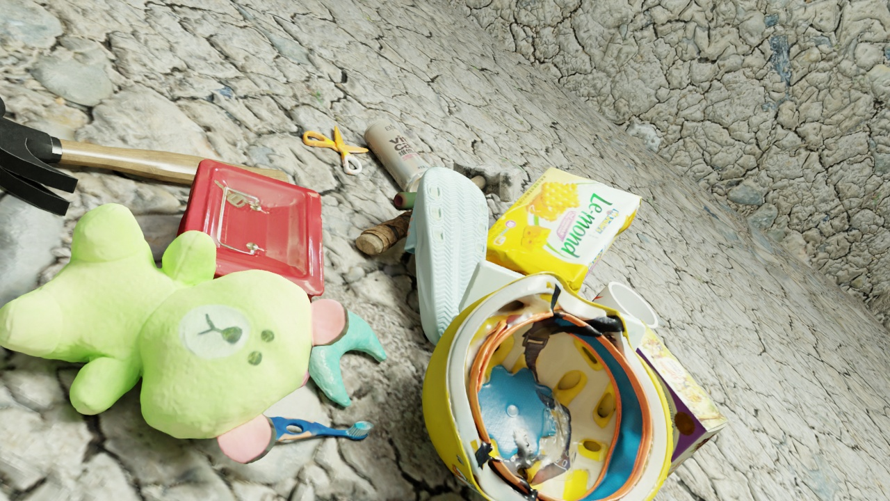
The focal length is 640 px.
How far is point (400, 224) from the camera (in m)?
0.869
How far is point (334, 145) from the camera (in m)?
0.948
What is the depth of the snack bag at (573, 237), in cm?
94.5
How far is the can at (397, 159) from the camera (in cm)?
99.9
